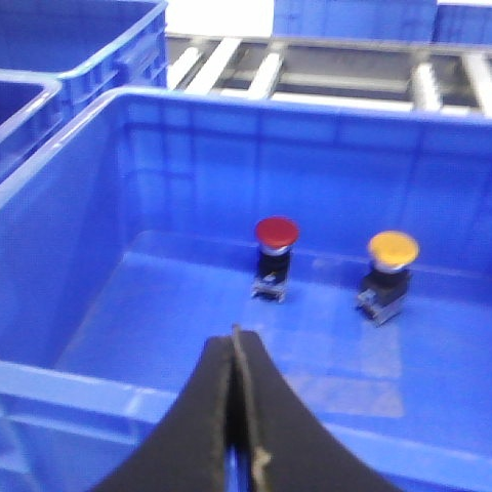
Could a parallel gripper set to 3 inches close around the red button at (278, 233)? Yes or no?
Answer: yes
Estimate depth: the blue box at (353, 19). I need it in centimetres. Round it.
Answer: ~137 centimetres
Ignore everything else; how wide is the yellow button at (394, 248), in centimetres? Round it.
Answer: ~4 centimetres
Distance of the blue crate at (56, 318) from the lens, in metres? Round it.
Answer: ~0.41 metres
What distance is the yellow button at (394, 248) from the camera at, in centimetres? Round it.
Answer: ~42 centimetres
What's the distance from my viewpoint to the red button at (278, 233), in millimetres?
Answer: ~439 millimetres
